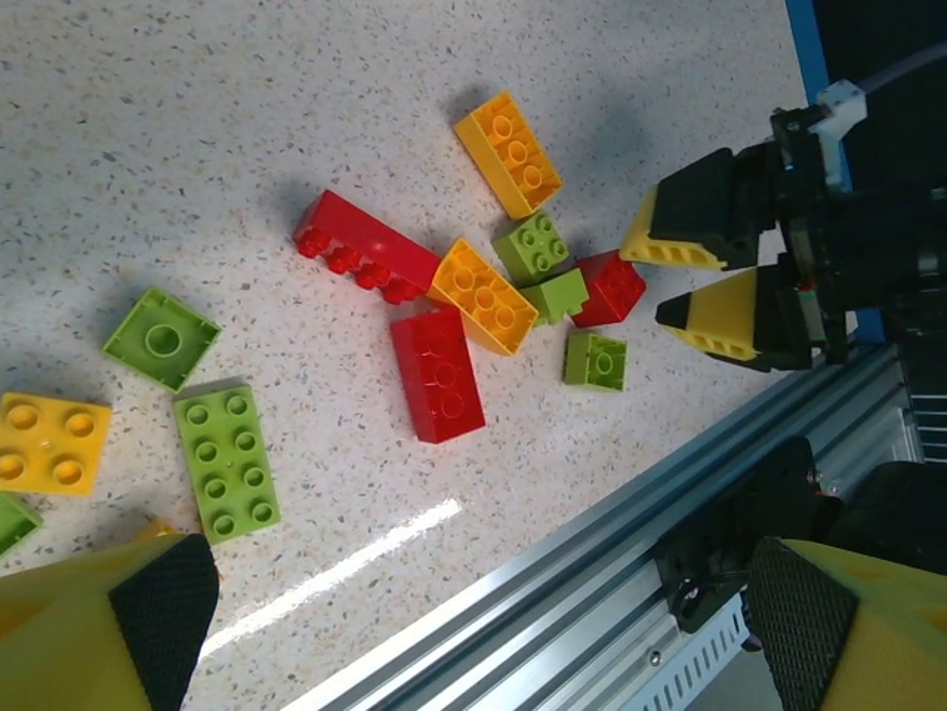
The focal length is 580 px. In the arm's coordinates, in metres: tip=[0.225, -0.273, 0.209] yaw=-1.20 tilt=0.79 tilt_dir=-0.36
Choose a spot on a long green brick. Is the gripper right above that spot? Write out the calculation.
Long green brick: pixel (227, 459)
Going straight down, the gripper lands at: (241, 464)
Offset right in the image: about -0.007 m
Offset up in the image: about 0.003 m
Image right, in the arm's axes = (cos(yaw), sin(yaw)) = (cos(-1.20), sin(-1.20)) = (0.362, -0.932)
Image up, in the arm's axes = (-sin(yaw), cos(yaw)) = (0.932, 0.362)
Move = offset right * image right + offset up * image up = -0.007 * (0.362, -0.932) + 0.003 * (0.932, 0.362) = (0.000, 0.008) m
New position = tip + move = (0.225, -0.273) + (0.000, 0.008) = (0.225, -0.265) m
Length of the move = sqrt(0.000^2 + 0.008^2) = 0.008 m
Lined up (within 0.02 m)? 0.008 < 0.02, so yes
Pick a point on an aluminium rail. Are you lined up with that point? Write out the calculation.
Aluminium rail: pixel (623, 535)
Going straight down, the gripper lands at: (241, 464)
Offset right in the image: about 0.246 m
Offset up in the image: about -0.059 m
Image right, in the arm's axes = (cos(yaw), sin(yaw)) = (cos(-1.20), sin(-1.20)) = (0.362, -0.932)
Image up, in the arm's axes = (-sin(yaw), cos(yaw)) = (0.932, 0.362)
Move = offset right * image right + offset up * image up = 0.246 * (0.362, -0.932) + (-0.059) * (0.932, 0.362) = (0.034, -0.251) m
New position = tip + move = (0.225, -0.273) + (0.034, -0.251) = (0.259, -0.524) m
Length of the move = sqrt(0.034^2 + (-0.251)^2) = 0.253 m
Lined up (within 0.02 m)? 0.253 >= 0.02, so no
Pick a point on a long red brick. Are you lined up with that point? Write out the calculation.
Long red brick: pixel (364, 246)
Going straight down, the gripper lands at: (241, 464)
Offset right in the image: about 0.045 m
Offset up in the image: about 0.098 m
Image right, in the arm's axes = (cos(yaw), sin(yaw)) = (cos(-1.20), sin(-1.20)) = (0.362, -0.932)
Image up, in the arm's axes = (-sin(yaw), cos(yaw)) = (0.932, 0.362)
Move = offset right * image right + offset up * image up = 0.045 * (0.362, -0.932) + 0.098 * (0.932, 0.362) = (0.108, -0.006) m
New position = tip + move = (0.225, -0.273) + (0.108, -0.006) = (0.333, -0.279) m
Length of the move = sqrt(0.108^2 + (-0.006)^2) = 0.108 m
Lined up (within 0.02 m)? 0.108 >= 0.02, so no
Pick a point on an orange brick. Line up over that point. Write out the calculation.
Orange brick: pixel (506, 154)
Going straight down, the gripper lands at: (241, 464)
Offset right in the image: about 0.131 m
Offset up in the image: about 0.166 m
Image right, in the arm's axes = (cos(yaw), sin(yaw)) = (cos(-1.20), sin(-1.20)) = (0.362, -0.932)
Image up, in the arm's axes = (-sin(yaw), cos(yaw)) = (0.932, 0.362)
Move = offset right * image right + offset up * image up = 0.131 * (0.362, -0.932) + 0.166 * (0.932, 0.362) = (0.202, -0.062) m
New position = tip + move = (0.225, -0.273) + (0.202, -0.062) = (0.427, -0.335) m
Length of the move = sqrt(0.202^2 + (-0.062)^2) = 0.211 m
Lined up to begin with (within 0.02 m)? 0.211 >= 0.02, so no
